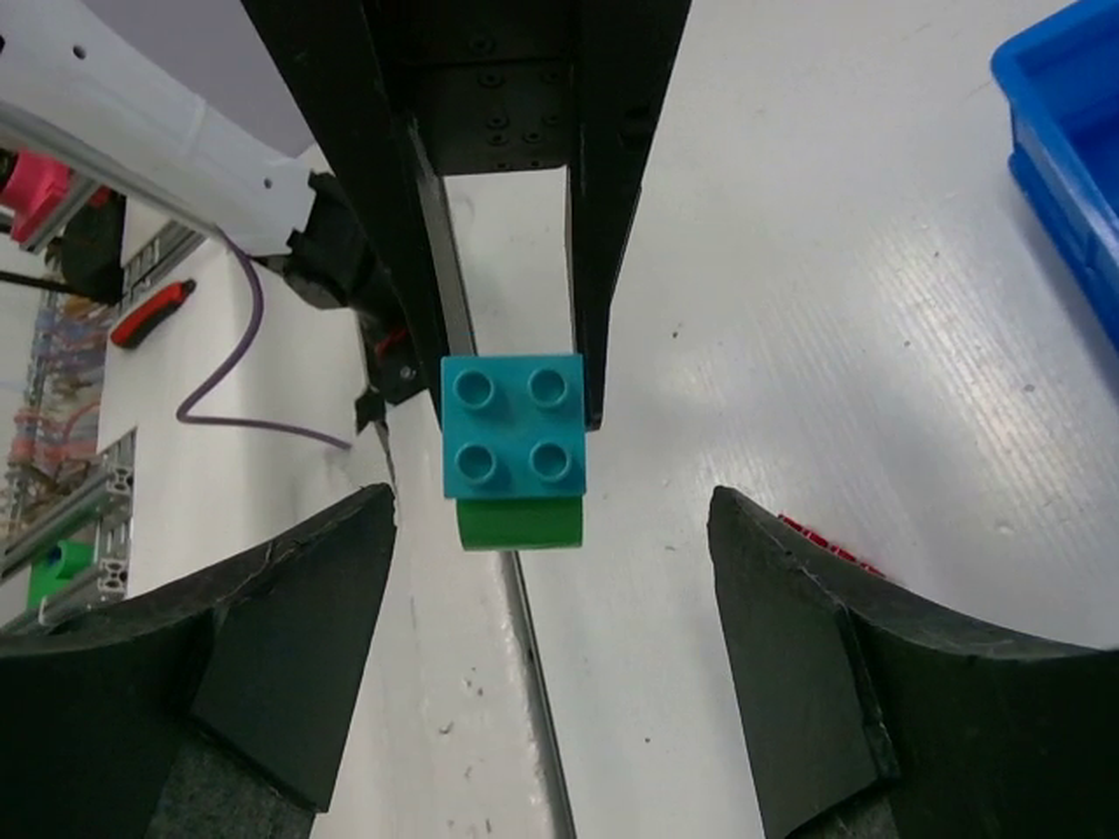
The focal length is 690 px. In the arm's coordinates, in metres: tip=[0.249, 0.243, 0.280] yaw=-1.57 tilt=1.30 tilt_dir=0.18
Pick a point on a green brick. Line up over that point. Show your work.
Green brick: at (521, 523)
Spot straight below the gripper: (548, 501)
Error right in the picture ~ -0.017 m
Error up in the picture ~ -0.001 m
Picture right, in the arm's axes = (cos(yaw), sin(yaw)) = (cos(-1.57), sin(-1.57)) = (0.001, -1.000)
Picture up, in the arm's axes = (-sin(yaw), cos(yaw)) = (1.000, 0.001)
Move = error right * picture right + error up * picture up = -0.017 * (0.001, -1.000) + (-0.001) * (1.000, 0.001) = (-0.001, 0.017) m
New position = tip + move = (0.249, 0.243) + (-0.001, 0.017) = (0.248, 0.260) m
Distance to move = sqrt((-0.001)**2 + 0.017**2) = 0.017 m
Already lined up (within 0.02 m)? 0.017 < 0.02, so yes
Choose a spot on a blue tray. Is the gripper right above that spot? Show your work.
Blue tray: at (1055, 70)
Spot straight below the gripper: (548, 501)
Error right in the picture ~ 0.143 m
Error up in the picture ~ 0.231 m
Picture right, in the arm's axes = (cos(yaw), sin(yaw)) = (cos(-1.57), sin(-1.57)) = (0.001, -1.000)
Picture up, in the arm's axes = (-sin(yaw), cos(yaw)) = (1.000, 0.001)
Move = error right * picture right + error up * picture up = 0.143 * (0.001, -1.000) + 0.231 * (1.000, 0.001) = (0.231, -0.143) m
New position = tip + move = (0.249, 0.243) + (0.231, -0.143) = (0.480, 0.100) m
Distance to move = sqrt(0.231**2 + (-0.143)**2) = 0.272 m
Lined up (within 0.02 m)? 0.272 >= 0.02, so no
